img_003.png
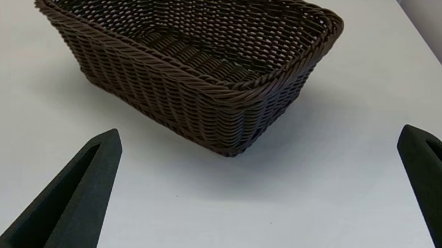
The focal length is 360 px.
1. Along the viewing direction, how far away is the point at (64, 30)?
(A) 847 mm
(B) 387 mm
B
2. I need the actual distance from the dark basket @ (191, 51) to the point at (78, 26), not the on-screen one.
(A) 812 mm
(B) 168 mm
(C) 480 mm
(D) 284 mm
B
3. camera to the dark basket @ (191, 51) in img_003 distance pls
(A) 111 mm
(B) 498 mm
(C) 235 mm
B
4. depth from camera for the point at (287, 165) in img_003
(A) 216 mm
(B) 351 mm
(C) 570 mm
B
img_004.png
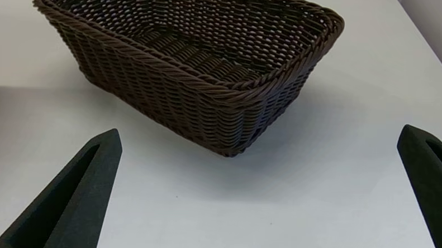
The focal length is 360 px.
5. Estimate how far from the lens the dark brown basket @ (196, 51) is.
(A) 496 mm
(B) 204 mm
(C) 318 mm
A
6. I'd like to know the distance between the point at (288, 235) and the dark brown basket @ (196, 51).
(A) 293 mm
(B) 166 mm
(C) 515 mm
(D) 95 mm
A
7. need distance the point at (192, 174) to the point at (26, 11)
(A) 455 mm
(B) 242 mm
A
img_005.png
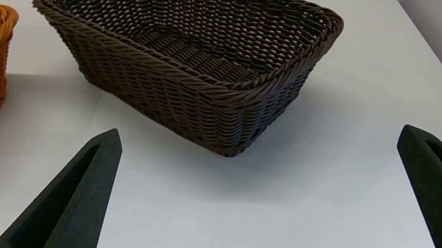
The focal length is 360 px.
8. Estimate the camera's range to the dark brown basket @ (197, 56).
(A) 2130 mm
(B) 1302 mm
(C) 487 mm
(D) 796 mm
C
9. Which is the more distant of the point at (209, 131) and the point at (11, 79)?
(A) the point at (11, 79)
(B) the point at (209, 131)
A
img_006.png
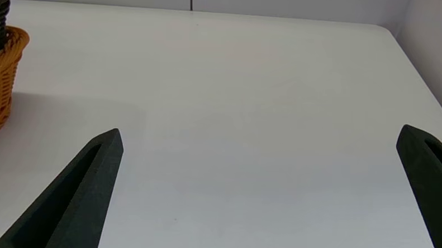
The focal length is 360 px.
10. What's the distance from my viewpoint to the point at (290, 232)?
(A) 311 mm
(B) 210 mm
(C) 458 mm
A
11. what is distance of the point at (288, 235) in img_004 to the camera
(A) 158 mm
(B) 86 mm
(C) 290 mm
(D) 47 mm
C
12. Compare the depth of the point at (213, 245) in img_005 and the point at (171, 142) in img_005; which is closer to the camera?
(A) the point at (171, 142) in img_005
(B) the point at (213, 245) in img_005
B
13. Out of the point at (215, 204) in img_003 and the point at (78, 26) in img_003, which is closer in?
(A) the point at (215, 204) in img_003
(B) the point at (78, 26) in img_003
A
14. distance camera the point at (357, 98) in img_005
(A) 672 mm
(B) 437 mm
B
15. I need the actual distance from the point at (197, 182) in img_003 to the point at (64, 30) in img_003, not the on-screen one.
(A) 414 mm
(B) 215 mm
B
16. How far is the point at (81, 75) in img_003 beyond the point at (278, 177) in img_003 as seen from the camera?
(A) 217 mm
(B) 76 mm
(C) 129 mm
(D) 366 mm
C
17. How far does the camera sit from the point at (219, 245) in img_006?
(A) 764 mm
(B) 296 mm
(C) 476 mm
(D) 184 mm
B
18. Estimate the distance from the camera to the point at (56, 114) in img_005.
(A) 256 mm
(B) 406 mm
B
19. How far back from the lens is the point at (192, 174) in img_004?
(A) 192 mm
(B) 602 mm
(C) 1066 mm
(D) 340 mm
D
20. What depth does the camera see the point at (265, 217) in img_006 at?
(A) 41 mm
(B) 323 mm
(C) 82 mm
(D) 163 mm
B
